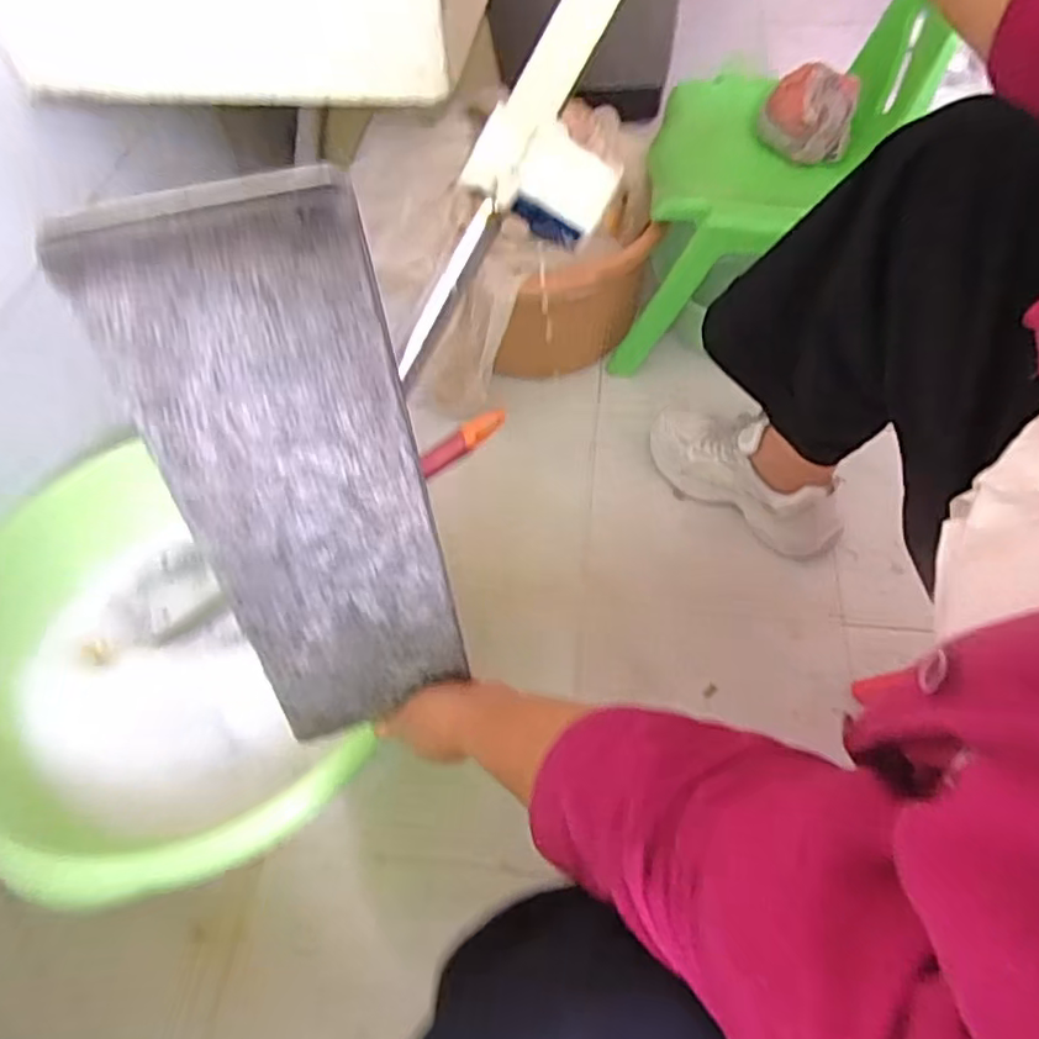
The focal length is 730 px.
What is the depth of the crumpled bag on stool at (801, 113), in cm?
92.6
